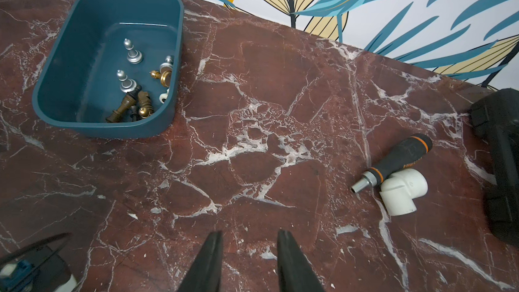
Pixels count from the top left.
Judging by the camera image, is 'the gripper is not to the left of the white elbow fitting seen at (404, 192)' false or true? False.
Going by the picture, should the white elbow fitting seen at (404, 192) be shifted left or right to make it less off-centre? Left.
